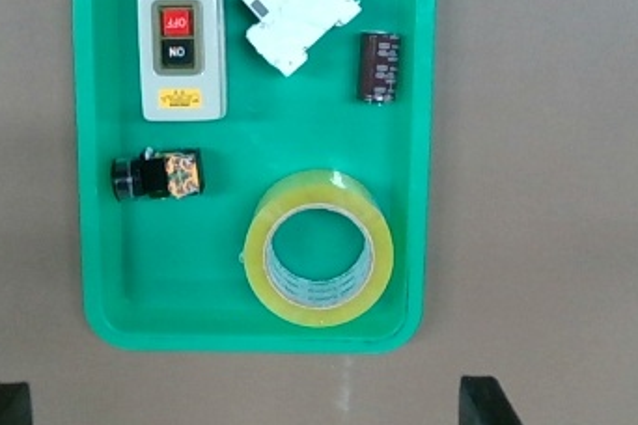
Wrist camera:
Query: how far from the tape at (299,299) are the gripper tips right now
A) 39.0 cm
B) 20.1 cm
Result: A) 39.0 cm
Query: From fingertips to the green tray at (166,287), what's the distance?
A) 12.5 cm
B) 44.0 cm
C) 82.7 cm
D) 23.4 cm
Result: B) 44.0 cm
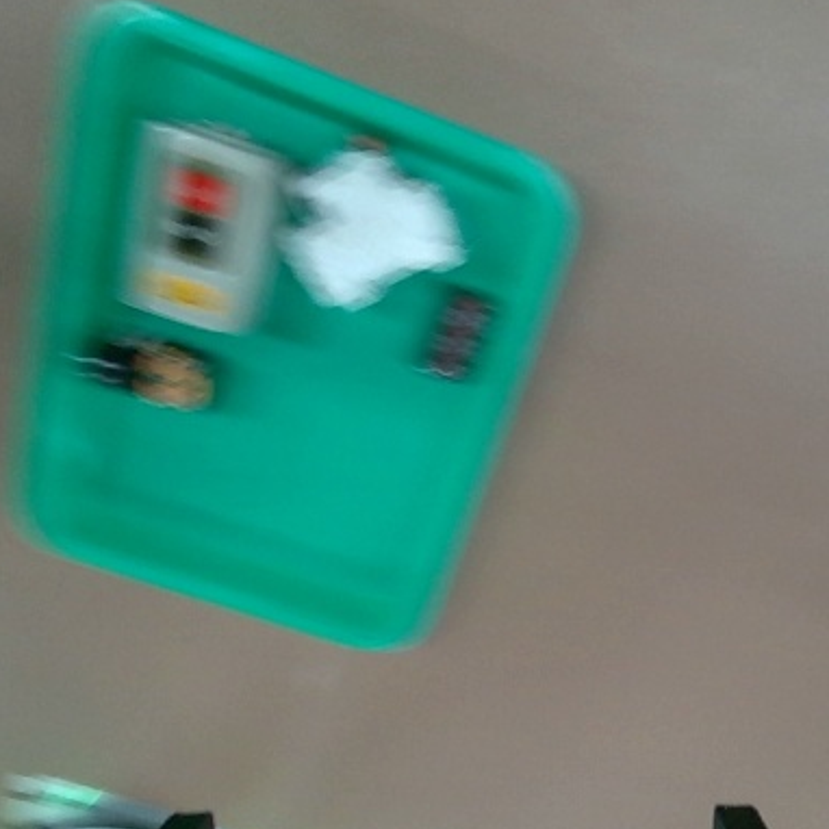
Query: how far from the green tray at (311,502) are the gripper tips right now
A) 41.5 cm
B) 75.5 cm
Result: A) 41.5 cm
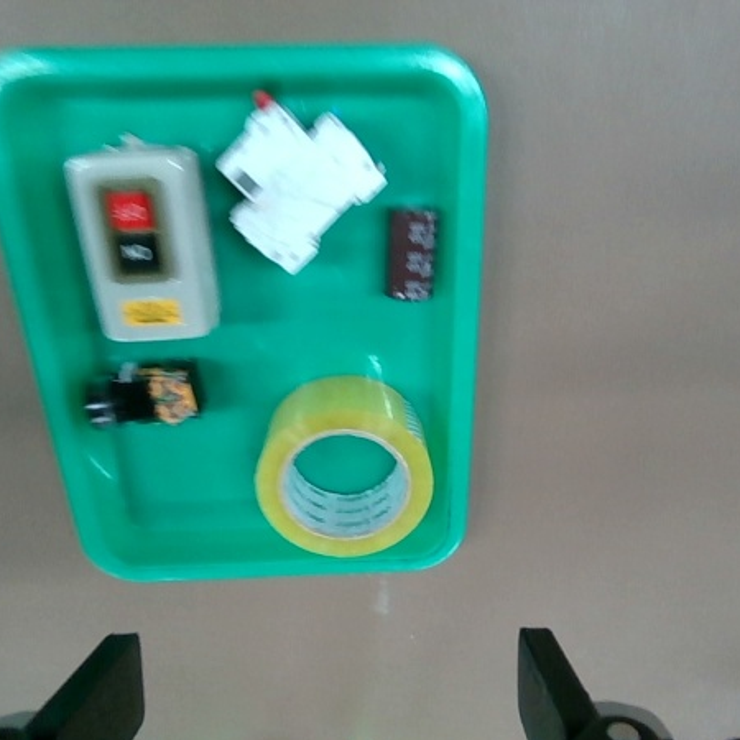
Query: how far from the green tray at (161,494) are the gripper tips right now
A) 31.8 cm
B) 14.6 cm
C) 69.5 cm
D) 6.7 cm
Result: A) 31.8 cm
